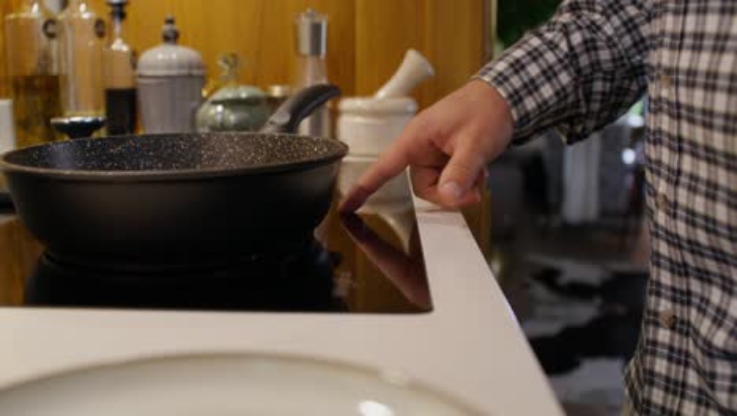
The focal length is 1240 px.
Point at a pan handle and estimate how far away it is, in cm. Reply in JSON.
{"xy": [299, 107], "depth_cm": 114.3}
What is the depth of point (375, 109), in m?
1.286
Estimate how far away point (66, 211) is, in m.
0.866
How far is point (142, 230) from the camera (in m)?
0.859
